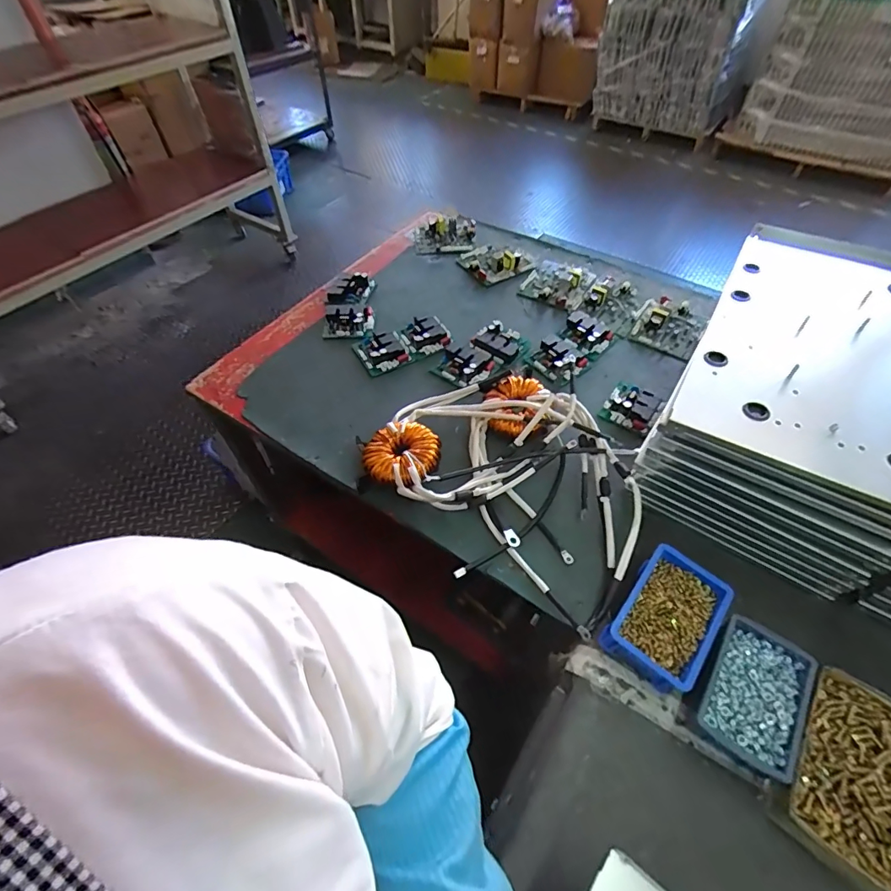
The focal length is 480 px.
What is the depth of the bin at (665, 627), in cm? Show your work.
Edge pixels: (703, 568), (637, 673)
Actual span ≈ 15.3 cm
Span in the image = √((703 - 637)² + (673 - 568)²) = 124 px
Depth = focal length · actual span / span in the image = 480 · 15.3 / 124 = 59.2 cm
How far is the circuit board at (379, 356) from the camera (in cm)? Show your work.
Edge pixels: (361, 363), (406, 340)
Actual span ≈ 9.5 cm
Span in the image = √((406 - 361)² + (363 - 340)²) = 51 px
Depth = focal length · actual span / span in the image = 480 · 9.5 / 51 = 89.4 cm
